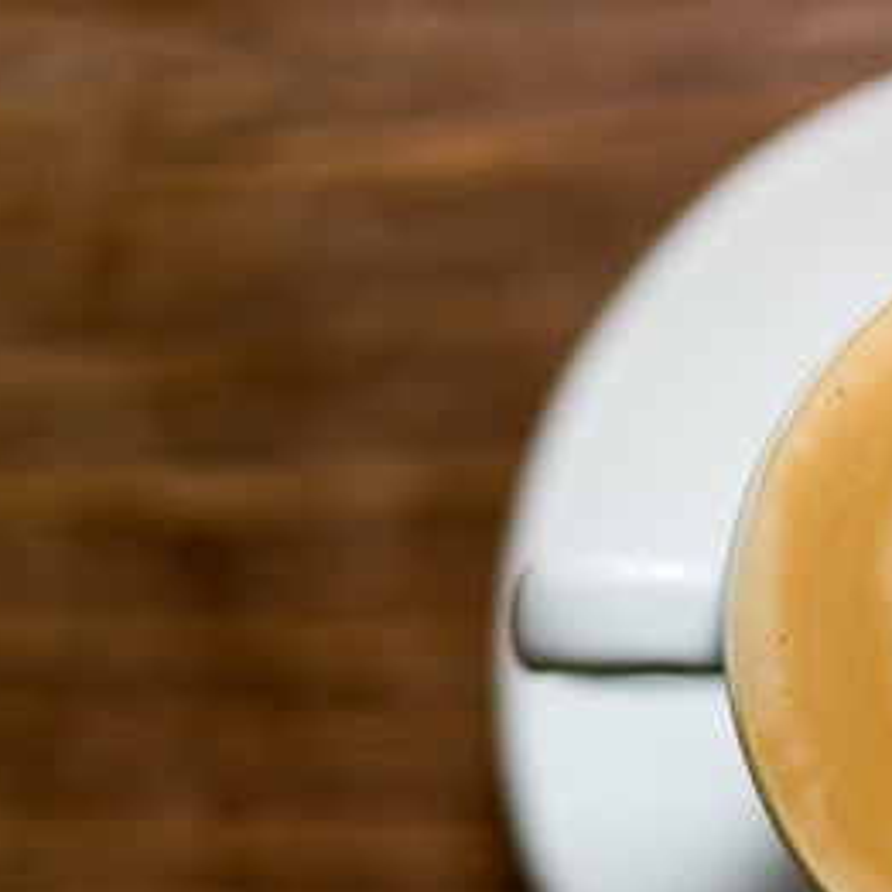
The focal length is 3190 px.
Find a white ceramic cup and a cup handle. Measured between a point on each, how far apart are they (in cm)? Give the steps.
White ceramic cup: pixel (705, 603), depth ≈ 33.6 cm
Cup handle: pixel (620, 616), depth ≈ 33.4 cm
Offset in the image plane ≈ 0.9 cm
Depth offset = 33.6 - 33.4 = 0.2 cm
Distance = sqrt(offset in the image plane^2 + depth offset^2) = sqrt(0.9^2 + 0.2^2) = 0.9 cm
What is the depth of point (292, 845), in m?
0.420
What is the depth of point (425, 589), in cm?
42.0
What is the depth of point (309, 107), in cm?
42.5
